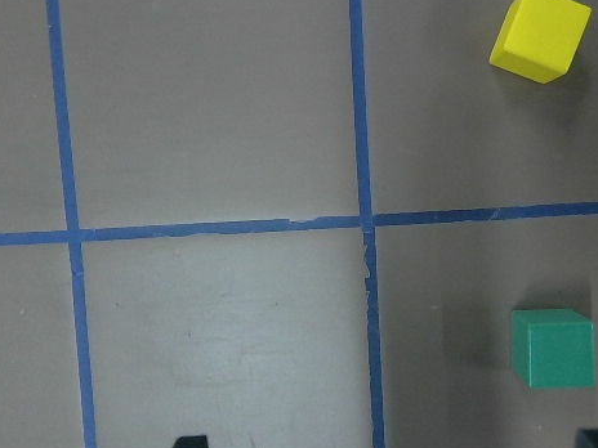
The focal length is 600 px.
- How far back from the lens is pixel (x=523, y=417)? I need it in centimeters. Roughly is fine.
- 48 cm.
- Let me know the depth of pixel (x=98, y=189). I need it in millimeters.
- 493 mm.
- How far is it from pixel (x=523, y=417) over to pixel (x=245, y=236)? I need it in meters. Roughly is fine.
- 0.27 m.
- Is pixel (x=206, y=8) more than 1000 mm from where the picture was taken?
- Nope.
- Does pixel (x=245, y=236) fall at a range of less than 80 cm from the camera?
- Yep.
